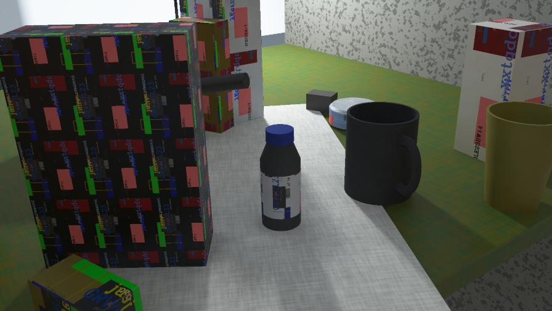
closer to camera: the mug at (382, 153) or the block at (320, 100)?

That would be the mug.

How far back from the lens is the box at (111, 140) in inches?

Approximately 17.6 inches.

What depth would a depth sensor at the camera report for the bottle at (280, 179) in inches?

20.9 inches from the camera.

Tell me: point (459, 103) or point (319, 99), which is nearer the camera?

Point (459, 103), it seems.

Would point (231, 244) be more than 8 inches from the camera in this shot? Answer yes or no.

Yes.

Is point (129, 84) more distant from the camera than 8 inches? Answer yes or no.

Yes.

